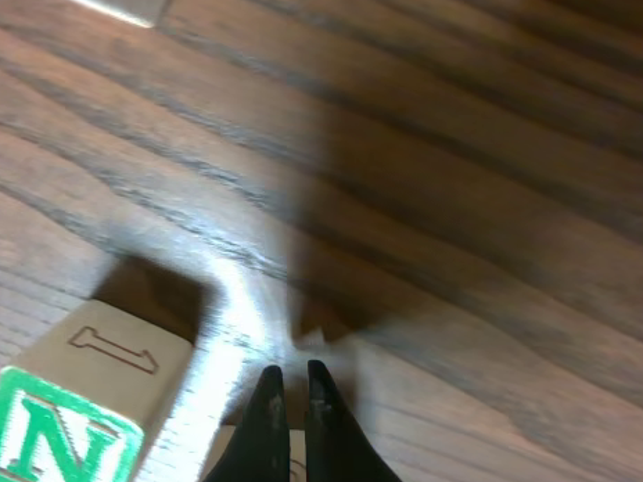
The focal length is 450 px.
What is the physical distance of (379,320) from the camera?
105 millimetres

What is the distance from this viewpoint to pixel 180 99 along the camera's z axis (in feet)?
0.303

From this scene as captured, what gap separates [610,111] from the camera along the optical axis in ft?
0.298

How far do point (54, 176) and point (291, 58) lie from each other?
0.060 meters

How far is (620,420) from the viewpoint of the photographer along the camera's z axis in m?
0.110

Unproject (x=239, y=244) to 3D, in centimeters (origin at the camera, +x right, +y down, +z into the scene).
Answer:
(-1.9, 0.1, 10.1)

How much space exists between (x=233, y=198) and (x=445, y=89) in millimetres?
49

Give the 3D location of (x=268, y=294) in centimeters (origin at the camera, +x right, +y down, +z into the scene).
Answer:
(-1.3, 1.2, 10.5)

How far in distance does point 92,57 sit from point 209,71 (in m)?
0.026

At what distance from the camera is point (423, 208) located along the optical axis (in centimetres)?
9.8

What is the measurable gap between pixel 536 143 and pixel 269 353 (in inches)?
2.93

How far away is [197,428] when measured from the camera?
11.7 centimetres

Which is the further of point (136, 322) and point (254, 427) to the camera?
point (136, 322)

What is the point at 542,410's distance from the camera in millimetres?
110

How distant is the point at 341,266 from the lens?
0.102 m

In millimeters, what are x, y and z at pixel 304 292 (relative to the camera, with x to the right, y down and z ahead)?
(-4, 12, 104)

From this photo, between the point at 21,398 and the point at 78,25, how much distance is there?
0.076 metres

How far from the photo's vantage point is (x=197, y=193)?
0.098 m

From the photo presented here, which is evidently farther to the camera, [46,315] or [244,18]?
[46,315]

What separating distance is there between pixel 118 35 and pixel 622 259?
11.5 cm

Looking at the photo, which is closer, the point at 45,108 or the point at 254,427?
the point at 254,427
